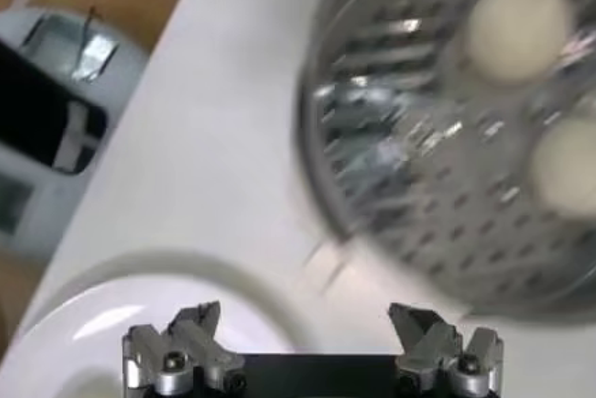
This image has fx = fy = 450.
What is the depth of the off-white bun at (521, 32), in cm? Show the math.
Actual span: about 7.2 cm
Edges: (473, 8), (559, 52)
Span in pixels = sqrt((559 - 473)^2 + (52 - 8)^2) = 97 px
Depth = focal length * actual span / span in pixels = 450 * 7.2 / 97 = 33.4 cm
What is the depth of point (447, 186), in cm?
34.5
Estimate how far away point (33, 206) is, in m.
0.981
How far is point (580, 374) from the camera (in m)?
0.473
